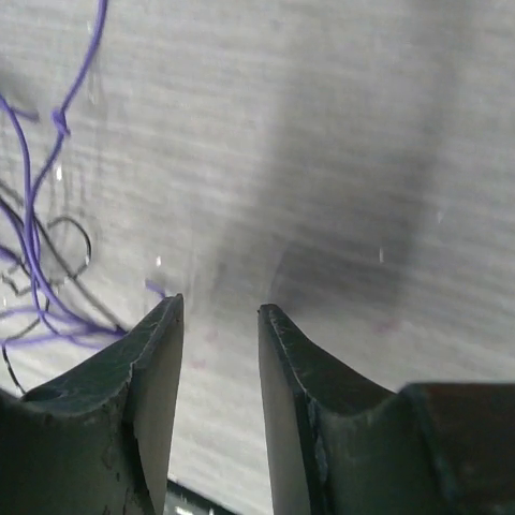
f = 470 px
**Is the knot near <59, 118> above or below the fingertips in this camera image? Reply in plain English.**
In the camera image, the knot near <59, 118> is above the fingertips.

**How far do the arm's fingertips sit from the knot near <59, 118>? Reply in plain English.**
Close to 3.4in.

